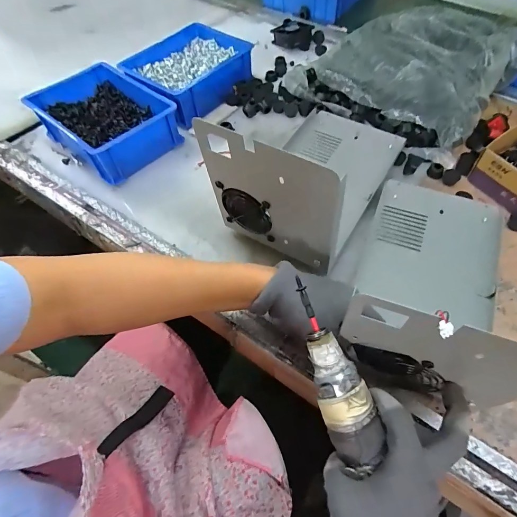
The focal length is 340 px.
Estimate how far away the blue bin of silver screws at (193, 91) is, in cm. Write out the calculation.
Opposite edges: (176, 114), (251, 43)
Physical span: about 18.6 cm
Apparent span = sqrt((251 - 176)^2 + (114 - 43)^2) = 103 px
Depth = focal length * physical span / apparent span = 340 * 18.6 / 103 = 61.4 cm
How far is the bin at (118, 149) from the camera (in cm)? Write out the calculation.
Opposite edges: (22, 101), (183, 142)
Physical span: about 26.2 cm
Apparent span = sqrt((183 - 22)^2 + (142 - 101)^2) = 166 px
Depth = focal length * physical span / apparent span = 340 * 26.2 / 166 = 53.7 cm
